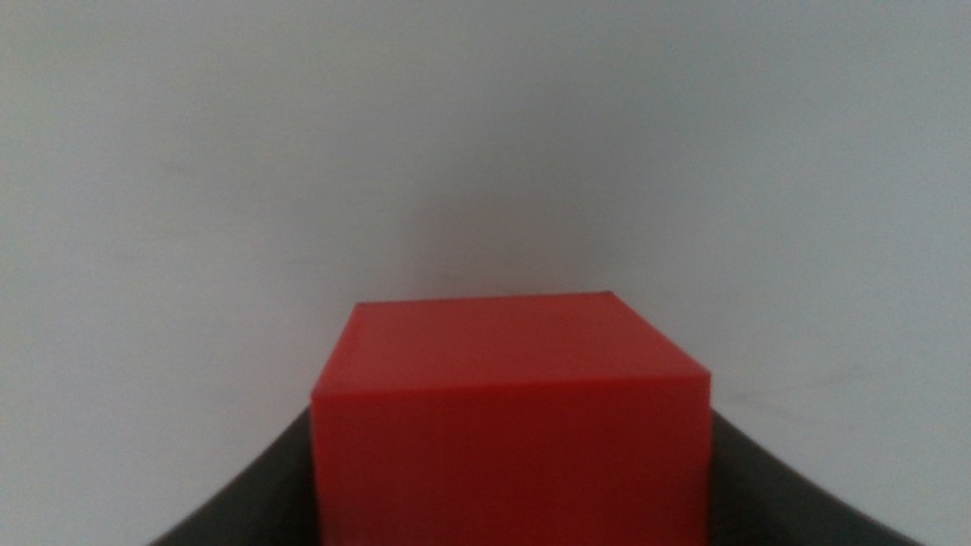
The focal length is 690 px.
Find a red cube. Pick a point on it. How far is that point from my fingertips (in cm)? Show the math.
Where the fingertips would meet: pixel (514, 441), depth: about 11.9 cm
Red cube: pixel (510, 411), depth: about 8.9 cm
Forward = object depth - fingertip depth = 8.9 - 11.9 = -3.0 cm
Right of the fingertips: about -0.1 cm
Down from the fingertips: about -1.1 cm
Straight-line distance = sqrt(forward^2 + right^2 + down^2) = sqrt((-3.0)^2 + (-0.1)^2 + (-1.1)^2) = 3.2 cm
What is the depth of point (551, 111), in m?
0.148
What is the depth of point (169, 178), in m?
0.139
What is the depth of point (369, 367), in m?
0.098
